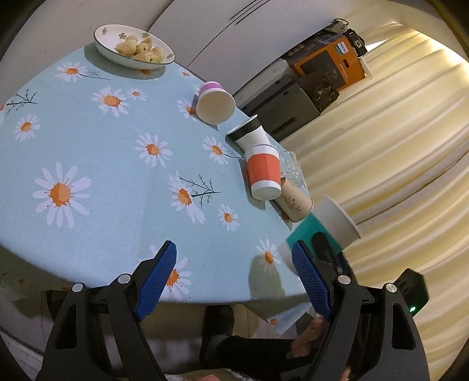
Length of the orange-sleeved cup at (263, 158) (longest side), in m? Reply in plain English.

I make the orange-sleeved cup at (263, 158) about 0.107 metres.

If you measured straight from the brown paper cup at (293, 201) to the orange-sleeved cup at (263, 158) with a ruler, what would you get, in m? Reply in plain English.

Looks like 0.115 metres.

Does a 0.03 metres opening suffice to grasp the orange-sleeved cup at (263, 158) across its width?

no

camera to the brown paper cup at (293, 201) distance pls
I need it in m. Reply in plain English.

0.366 metres, roughly.

